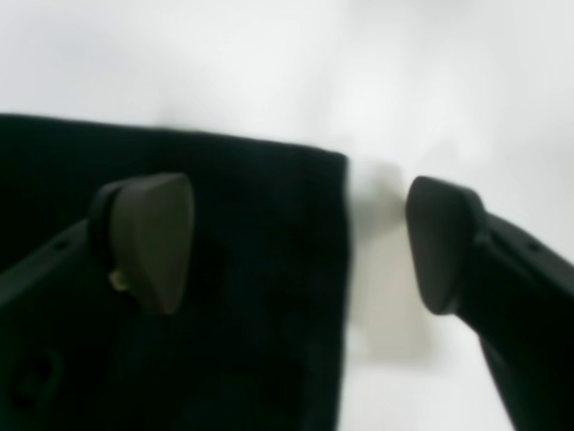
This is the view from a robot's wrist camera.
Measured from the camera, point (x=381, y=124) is 0.14 m away.
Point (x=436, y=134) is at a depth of 0.14 m.
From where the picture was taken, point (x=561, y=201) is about 0.13 m away.
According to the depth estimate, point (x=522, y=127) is 0.13 m from the camera.
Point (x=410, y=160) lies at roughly 0.14 m from the camera.
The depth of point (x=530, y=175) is 0.13 m.
